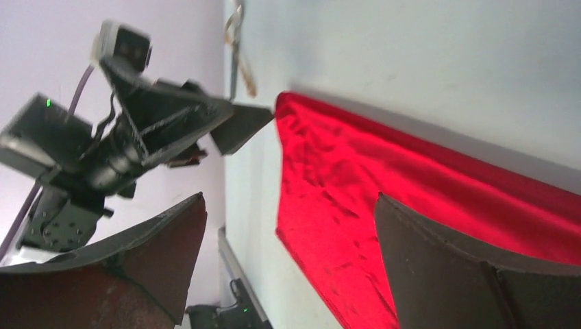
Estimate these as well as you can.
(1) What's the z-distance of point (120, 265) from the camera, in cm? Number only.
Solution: 7
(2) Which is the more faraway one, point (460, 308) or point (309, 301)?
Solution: point (309, 301)
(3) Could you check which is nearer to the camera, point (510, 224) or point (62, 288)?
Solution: point (62, 288)
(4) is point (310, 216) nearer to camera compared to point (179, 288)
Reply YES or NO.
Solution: NO
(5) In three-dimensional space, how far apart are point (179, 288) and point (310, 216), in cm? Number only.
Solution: 27
